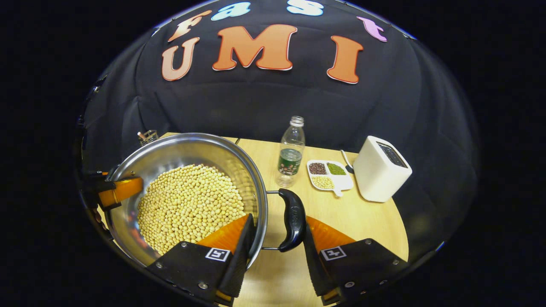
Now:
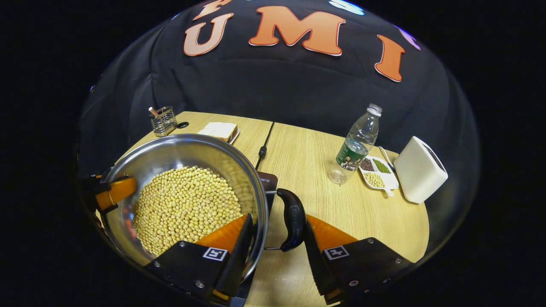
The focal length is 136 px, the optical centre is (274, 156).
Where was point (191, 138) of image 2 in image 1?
moved
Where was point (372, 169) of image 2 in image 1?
[324, 172]
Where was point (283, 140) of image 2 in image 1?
hidden
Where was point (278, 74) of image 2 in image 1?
[238, 95]
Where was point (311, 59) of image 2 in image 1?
[266, 76]
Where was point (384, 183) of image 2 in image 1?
[334, 185]
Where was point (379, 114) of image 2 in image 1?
[300, 124]
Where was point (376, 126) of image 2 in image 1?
[300, 135]
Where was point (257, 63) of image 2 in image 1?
[220, 87]
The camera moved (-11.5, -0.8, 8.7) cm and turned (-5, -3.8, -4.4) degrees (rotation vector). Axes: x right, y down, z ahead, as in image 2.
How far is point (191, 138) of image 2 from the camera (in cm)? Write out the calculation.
Match in image 1: it moved, so can't triangulate
Depth by eye ~ 19.0 cm
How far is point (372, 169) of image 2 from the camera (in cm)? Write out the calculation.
Match in image 1: (324, 172)
Lens distortion: too large to triangulate
Depth by eye ~ 35.6 cm
